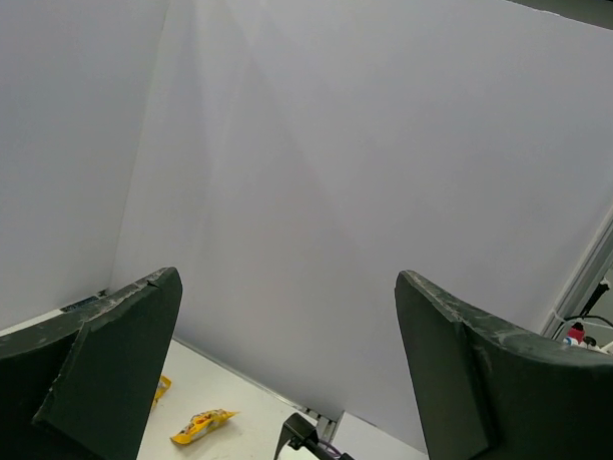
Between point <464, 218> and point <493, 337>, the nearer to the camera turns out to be point <493, 337>.
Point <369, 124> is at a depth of 80.5 cm.
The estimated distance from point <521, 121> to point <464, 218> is 20.3 cm.
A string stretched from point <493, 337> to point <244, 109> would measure 87.4 cm.
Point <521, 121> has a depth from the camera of 72.0 cm.
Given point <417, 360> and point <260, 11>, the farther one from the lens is point <260, 11>.
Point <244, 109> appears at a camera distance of 88.6 cm.
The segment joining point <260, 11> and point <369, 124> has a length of 33.7 cm.
